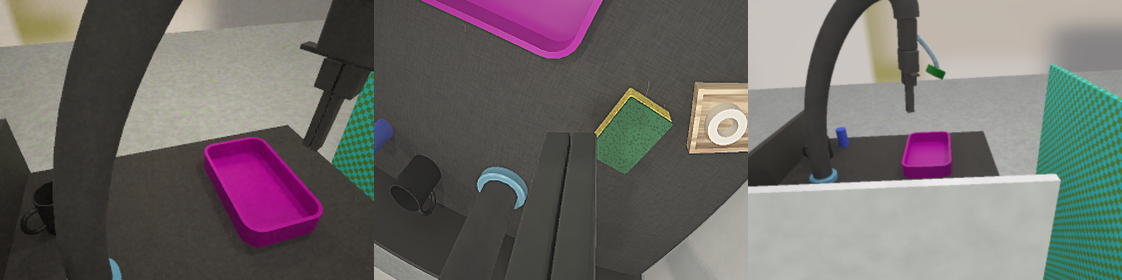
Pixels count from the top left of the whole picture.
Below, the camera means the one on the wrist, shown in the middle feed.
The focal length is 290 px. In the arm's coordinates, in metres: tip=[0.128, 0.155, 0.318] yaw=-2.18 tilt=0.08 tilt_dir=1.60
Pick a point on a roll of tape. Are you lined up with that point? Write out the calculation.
Roll of tape: at (730, 132)
Going straight down, the gripper lands at: (603, 24)
Gap right in the image: about 0.184 m
Gap up in the image: about -0.140 m
Image right, in the arm's axes = (cos(yaw), sin(yaw)) = (cos(-2.18), sin(-2.18)) = (-0.572, -0.820)
Image up, in the arm's axes = (-sin(yaw), cos(yaw)) = (0.820, -0.572)
Move = gap right * image right + gap up * image up = 0.184 * (-0.572, -0.820) + (-0.140) * (0.820, -0.572) = (-0.220, -0.071) m
Goal = tip + move = (0.128, 0.155) + (-0.220, -0.071) = (-0.092, 0.084) m
Distance to move = sqrt((-0.220)^2 + (-0.071)^2) = 0.231 m
Lined up (within 0.02 m)? 0.231 >= 0.02, so no
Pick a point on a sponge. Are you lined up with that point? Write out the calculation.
Sponge: at (630, 130)
Going straight down, the gripper lands at: (603, 24)
Gap right in the image: about 0.038 m
Gap up in the image: about -0.130 m
Image right, in the arm's axes = (cos(yaw), sin(yaw)) = (cos(-2.18), sin(-2.18)) = (-0.572, -0.820)
Image up, in the arm's axes = (-sin(yaw), cos(yaw)) = (0.820, -0.572)
Move = gap right * image right + gap up * image up = 0.038 * (-0.572, -0.820) + (-0.130) * (0.820, -0.572) = (-0.128, 0.043) m
Goal = tip + move = (0.128, 0.155) + (-0.128, 0.043) = (0.000, 0.198) m
Distance to move = sqrt((-0.128)^2 + 0.043^2) = 0.135 m
Lined up (within 0.02 m)? 0.135 >= 0.02, so no
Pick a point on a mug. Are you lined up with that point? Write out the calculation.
Mug: at (417, 184)
Going straight down, the gripper lands at: (603, 24)
Gap right in the image: about -0.316 m
Gap up in the image: about -0.243 m
Image right, in the arm's axes = (cos(yaw), sin(yaw)) = (cos(-2.18), sin(-2.18)) = (-0.572, -0.820)
Image up, in the arm's axes = (-sin(yaw), cos(yaw)) = (0.820, -0.572)
Move = gap right * image right + gap up * image up = -0.316 * (-0.572, -0.820) + (-0.243) * (0.820, -0.572) = (-0.019, 0.398) m
Goal = tip + move = (0.128, 0.155) + (-0.019, 0.398) = (0.109, 0.553) m
Distance to move = sqrt((-0.019)^2 + 0.398^2) = 0.398 m
Lined up (within 0.02 m)? 0.398 >= 0.02, so no
